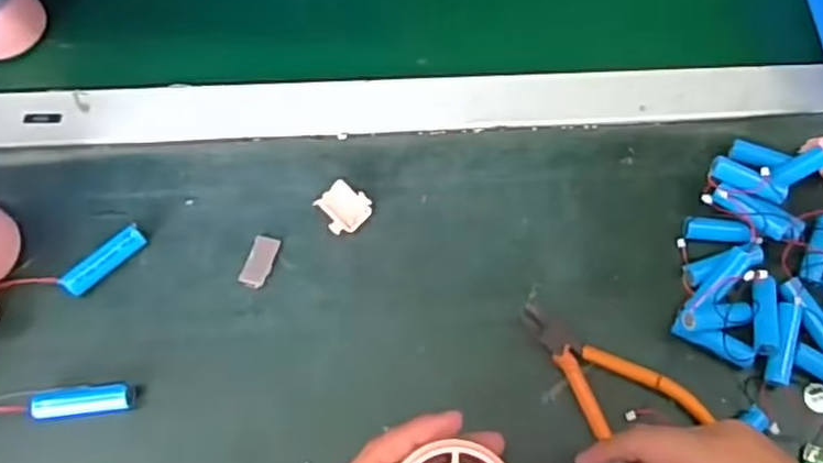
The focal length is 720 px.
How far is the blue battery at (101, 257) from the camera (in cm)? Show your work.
Edges: (64, 291), (142, 231)
Actual span ≈ 5.8 cm
Apparent span = sqrt((142 - 64)^2 + (291 - 231)^2) = 98 px
Distance from the camera = focal length * actual span / apparent span = 720 * 5.8 / 98 = 42.6 cm
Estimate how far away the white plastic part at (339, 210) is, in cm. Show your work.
Edges: (324, 191), (360, 228)
Actual span ≈ 3.2 cm
Apparent span = sqrt((360 - 324)^2 + (228 - 191)^2) = 52 px
Distance from the camera = focal length * actual span / apparent span = 720 * 3.2 / 52 = 44.3 cm
